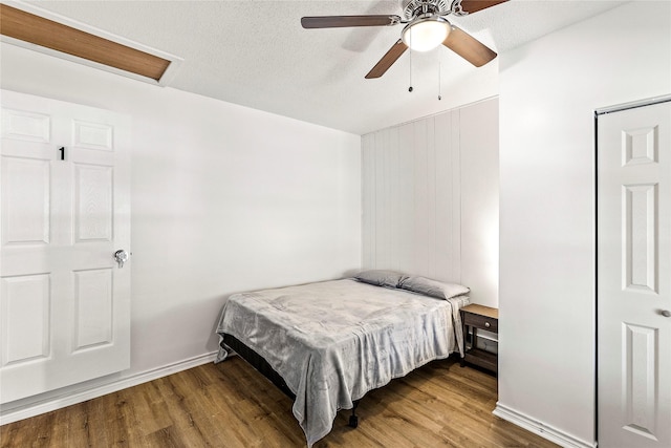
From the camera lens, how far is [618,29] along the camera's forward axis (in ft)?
5.41

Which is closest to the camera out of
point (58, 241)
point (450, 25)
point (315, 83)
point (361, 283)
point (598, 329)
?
point (450, 25)

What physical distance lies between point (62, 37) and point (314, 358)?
2.70 m

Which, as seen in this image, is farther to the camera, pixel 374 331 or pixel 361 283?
pixel 361 283

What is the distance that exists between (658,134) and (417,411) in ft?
7.21

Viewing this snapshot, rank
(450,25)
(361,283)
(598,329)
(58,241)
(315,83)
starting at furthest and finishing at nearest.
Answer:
(361,283), (315,83), (58,241), (598,329), (450,25)

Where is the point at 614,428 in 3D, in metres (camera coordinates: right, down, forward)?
(1.56, 1.14, 1.67)

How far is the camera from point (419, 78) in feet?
8.37

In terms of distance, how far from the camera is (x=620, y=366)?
165 centimetres

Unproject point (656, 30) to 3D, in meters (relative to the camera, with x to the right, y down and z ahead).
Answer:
(1.64, -0.99, 1.53)

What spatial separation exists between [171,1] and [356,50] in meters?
1.18

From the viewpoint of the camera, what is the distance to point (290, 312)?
2.46 m

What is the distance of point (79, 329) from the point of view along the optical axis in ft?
7.25

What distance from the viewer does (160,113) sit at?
2.71 m

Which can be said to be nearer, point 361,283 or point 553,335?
point 553,335

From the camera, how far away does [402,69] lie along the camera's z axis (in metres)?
2.41

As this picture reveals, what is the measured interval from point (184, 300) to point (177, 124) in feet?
5.44

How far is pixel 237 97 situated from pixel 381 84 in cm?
141

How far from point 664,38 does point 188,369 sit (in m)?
4.02

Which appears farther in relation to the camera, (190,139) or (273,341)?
(190,139)

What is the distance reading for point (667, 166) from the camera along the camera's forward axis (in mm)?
1516

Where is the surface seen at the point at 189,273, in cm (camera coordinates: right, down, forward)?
(-140, 47, 285)

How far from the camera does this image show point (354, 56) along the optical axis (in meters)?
2.22
